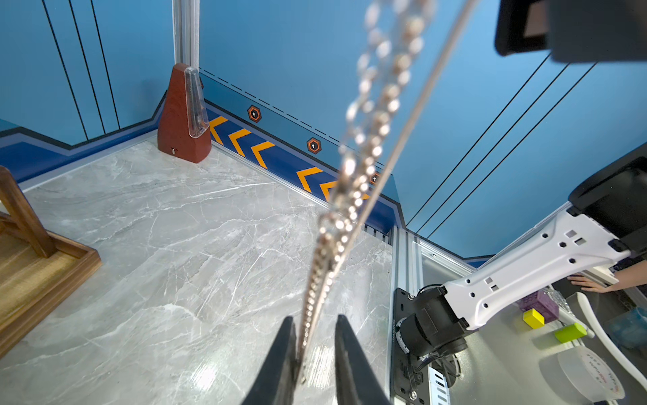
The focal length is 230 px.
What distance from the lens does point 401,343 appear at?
0.425 meters

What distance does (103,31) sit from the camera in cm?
44.6

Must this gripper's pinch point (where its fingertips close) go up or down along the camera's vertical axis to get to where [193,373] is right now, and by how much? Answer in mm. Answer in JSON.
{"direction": "down", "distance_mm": 174}

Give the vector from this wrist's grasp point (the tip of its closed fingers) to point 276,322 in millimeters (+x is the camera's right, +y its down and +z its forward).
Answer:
(-70, 149, 296)

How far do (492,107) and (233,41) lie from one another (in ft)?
2.047

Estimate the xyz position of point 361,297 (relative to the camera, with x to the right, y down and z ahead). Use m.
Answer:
(0.095, 0.196, 0.483)

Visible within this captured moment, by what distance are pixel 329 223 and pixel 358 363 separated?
4.1 cm

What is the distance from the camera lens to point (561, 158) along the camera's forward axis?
18.98 inches

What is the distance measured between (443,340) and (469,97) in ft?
1.458

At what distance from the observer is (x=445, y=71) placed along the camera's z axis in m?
0.469

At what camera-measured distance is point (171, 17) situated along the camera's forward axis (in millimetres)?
558

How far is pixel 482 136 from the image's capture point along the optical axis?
1.663ft

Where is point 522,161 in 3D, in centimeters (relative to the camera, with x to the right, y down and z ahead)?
(46.2, -7.9, 50.7)

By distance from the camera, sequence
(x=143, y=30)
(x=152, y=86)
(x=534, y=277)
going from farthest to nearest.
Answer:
(x=152, y=86) > (x=143, y=30) > (x=534, y=277)

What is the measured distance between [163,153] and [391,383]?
68.0 centimetres

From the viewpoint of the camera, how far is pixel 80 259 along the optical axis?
323 millimetres

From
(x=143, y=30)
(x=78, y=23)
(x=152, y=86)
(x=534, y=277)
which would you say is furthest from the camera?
(x=152, y=86)

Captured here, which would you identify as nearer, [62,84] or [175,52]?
[62,84]

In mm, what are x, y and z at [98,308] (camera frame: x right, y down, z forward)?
(-311, 147, 323)

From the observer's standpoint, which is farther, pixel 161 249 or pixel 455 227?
pixel 455 227

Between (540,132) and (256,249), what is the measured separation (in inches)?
25.06

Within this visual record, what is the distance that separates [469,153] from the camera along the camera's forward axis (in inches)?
20.98

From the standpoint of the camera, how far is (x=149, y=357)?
306mm

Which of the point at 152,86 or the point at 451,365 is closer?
the point at 451,365

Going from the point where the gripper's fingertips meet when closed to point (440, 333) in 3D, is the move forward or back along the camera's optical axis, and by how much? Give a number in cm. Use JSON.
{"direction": "forward", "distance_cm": 25.8}

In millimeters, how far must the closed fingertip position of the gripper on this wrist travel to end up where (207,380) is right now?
318

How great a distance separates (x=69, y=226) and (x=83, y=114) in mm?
240
